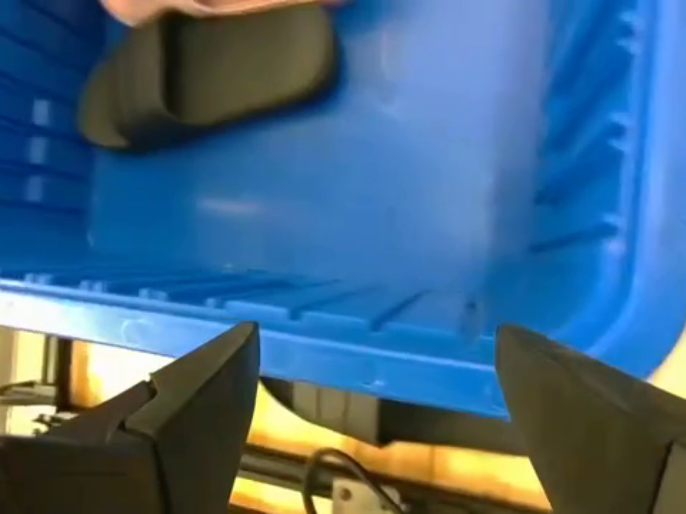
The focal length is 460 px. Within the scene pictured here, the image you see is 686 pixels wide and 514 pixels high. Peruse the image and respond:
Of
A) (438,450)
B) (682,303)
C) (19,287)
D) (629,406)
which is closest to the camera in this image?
(629,406)

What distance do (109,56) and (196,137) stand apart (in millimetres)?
123

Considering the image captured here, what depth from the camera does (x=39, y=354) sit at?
19.29 inches

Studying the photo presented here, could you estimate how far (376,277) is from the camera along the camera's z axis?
371 millimetres

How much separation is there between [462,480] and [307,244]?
8.74 inches

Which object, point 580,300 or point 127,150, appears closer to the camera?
point 580,300

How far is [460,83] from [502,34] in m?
0.047

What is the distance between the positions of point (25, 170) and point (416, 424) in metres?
0.366

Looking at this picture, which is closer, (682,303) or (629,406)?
(629,406)

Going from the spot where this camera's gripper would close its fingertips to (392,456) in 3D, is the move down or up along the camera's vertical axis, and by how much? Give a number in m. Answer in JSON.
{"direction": "down", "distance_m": 0.140}

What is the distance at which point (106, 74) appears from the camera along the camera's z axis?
396 millimetres

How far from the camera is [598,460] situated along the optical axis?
2.82 inches

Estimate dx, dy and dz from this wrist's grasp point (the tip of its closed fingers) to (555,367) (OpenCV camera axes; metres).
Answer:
(0.029, -0.001, -0.027)

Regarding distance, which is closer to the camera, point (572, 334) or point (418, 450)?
point (572, 334)

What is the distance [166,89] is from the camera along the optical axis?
0.391 m

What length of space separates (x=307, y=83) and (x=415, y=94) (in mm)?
87

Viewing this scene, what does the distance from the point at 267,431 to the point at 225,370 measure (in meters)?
0.345

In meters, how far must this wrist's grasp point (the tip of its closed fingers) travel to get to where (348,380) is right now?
0.059

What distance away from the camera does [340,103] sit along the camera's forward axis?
38.8 centimetres

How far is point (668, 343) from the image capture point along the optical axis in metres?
0.146

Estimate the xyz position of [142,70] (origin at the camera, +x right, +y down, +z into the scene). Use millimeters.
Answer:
(-163, -151, 372)

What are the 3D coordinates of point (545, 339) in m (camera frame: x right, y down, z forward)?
(0.042, 0.017, 0.095)

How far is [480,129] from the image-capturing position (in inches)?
14.23

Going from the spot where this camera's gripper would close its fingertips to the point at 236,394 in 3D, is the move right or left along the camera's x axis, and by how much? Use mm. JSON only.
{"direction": "left", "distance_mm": 29}

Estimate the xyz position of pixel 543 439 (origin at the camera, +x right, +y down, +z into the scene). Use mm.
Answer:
(38, 34, 86)

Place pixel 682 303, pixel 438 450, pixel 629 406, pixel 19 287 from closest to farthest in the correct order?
pixel 629 406
pixel 682 303
pixel 19 287
pixel 438 450

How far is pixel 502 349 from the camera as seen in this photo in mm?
104
